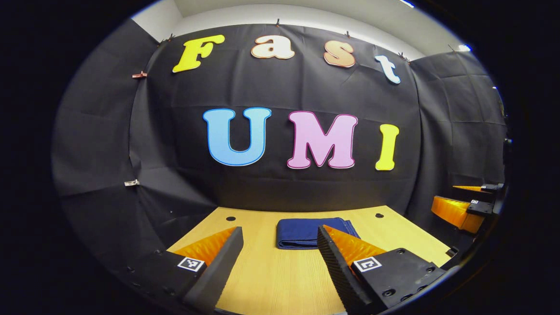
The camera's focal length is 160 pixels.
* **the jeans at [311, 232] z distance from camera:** 607 millimeters.
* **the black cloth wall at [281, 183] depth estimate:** 802 millimeters.
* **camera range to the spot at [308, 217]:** 816 millimeters.
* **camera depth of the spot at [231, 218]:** 768 millimeters.
